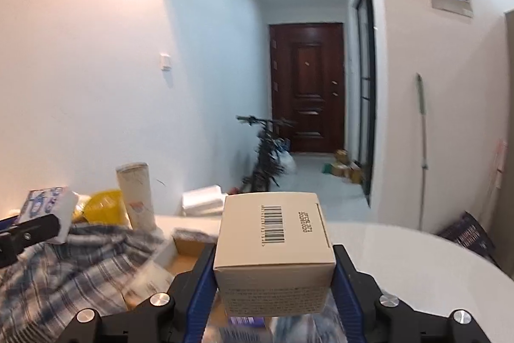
[request] Looking at the picture, what's the actual width of the cardboard box at x=275, y=262? Use a full sentence.
[reply] The span of the cardboard box at x=275, y=262 from edge to edge is 1.9 in.
[request] Given the barcode at x=271, y=214 and the cardboard box at x=275, y=262, return the one closer to the camera. Use a full sentence.
[reply] Weighing the barcode at x=271, y=214 against the cardboard box at x=275, y=262 for camera distance, the nearer is the cardboard box.
